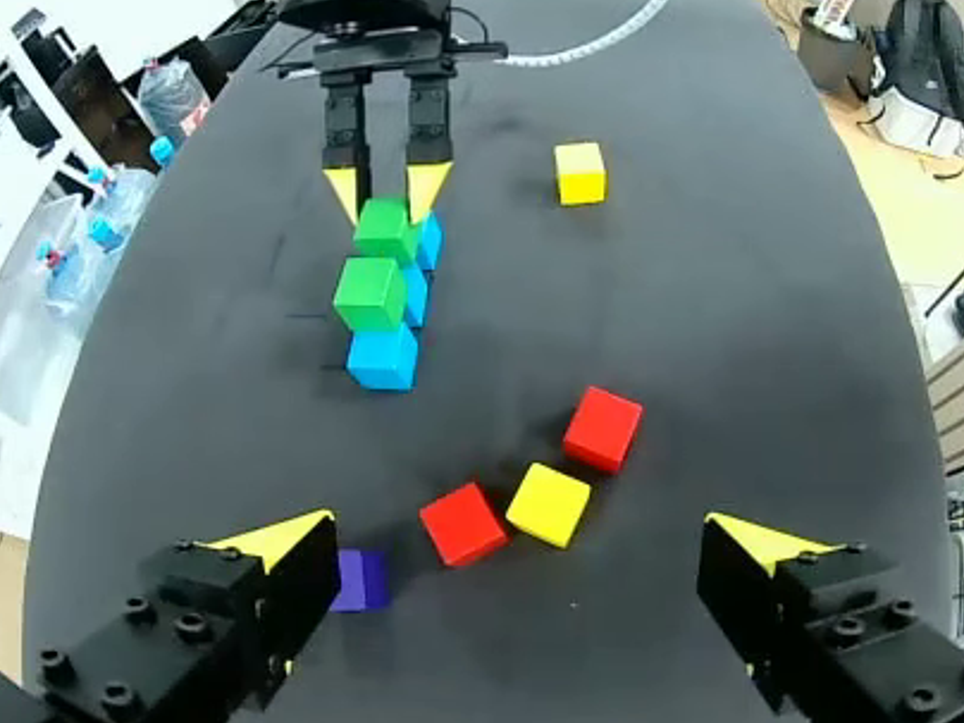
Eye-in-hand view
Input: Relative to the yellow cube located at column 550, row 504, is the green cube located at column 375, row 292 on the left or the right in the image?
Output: left
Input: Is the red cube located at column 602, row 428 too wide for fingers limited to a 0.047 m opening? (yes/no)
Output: no
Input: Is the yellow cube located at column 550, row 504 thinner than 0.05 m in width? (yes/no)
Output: yes
